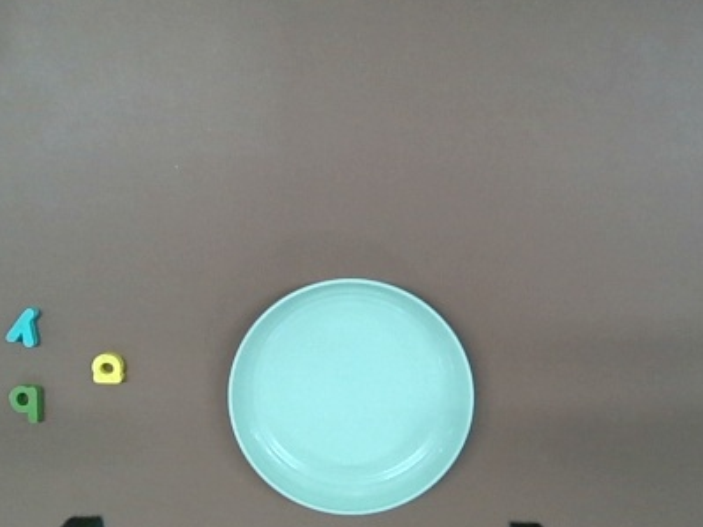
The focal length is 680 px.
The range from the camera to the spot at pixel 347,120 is 22 inches.
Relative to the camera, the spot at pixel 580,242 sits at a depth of 22 inches.
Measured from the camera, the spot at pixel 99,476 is 23 inches away.
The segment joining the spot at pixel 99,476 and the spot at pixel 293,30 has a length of 16 inches.
